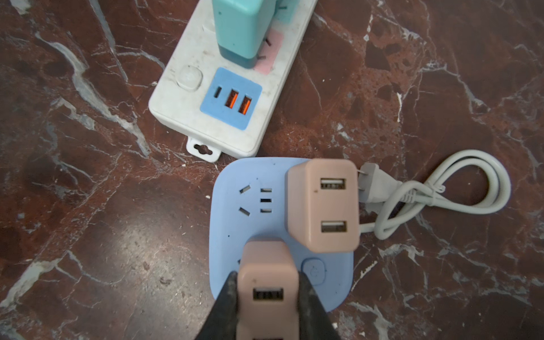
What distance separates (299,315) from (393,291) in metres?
0.14

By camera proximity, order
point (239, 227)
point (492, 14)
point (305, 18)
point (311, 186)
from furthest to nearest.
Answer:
point (492, 14)
point (305, 18)
point (239, 227)
point (311, 186)

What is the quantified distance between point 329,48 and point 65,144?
0.767 ft

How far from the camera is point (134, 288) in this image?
142 mm

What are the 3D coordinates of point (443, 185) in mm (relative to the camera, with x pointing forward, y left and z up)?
(178, -167, -12)

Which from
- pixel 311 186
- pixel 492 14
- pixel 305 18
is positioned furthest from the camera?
pixel 492 14

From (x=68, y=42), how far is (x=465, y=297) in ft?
1.29

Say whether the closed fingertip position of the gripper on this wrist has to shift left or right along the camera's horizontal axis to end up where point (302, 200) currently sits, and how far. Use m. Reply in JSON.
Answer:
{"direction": "right", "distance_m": 0.019}

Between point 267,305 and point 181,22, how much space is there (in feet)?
0.68

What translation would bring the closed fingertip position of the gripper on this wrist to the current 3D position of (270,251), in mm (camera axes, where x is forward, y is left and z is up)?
(1, -4, 13)

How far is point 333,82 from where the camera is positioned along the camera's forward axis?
0.18 metres

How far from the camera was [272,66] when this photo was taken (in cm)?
13.9

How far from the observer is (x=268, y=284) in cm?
7.9

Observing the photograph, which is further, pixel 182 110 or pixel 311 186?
pixel 182 110

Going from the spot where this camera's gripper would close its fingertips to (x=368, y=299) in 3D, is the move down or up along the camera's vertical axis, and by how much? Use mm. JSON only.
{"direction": "down", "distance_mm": 50}

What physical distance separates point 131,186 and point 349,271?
0.561 feet

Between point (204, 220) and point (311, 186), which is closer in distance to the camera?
point (311, 186)

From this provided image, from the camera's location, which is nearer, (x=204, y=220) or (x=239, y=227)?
(x=239, y=227)

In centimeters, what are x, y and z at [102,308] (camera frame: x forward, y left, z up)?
(13.9, 11.8, -9.3)

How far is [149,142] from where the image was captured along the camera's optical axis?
0.505ft

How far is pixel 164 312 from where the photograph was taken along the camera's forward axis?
143 mm

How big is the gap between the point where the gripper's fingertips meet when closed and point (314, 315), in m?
0.03

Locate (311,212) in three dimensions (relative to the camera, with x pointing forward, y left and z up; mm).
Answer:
(86, -21, -17)

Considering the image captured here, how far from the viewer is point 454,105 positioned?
0.19 meters

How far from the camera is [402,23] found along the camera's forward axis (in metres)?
0.19

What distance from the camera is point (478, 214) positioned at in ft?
0.55

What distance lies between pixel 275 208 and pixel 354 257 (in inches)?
3.49
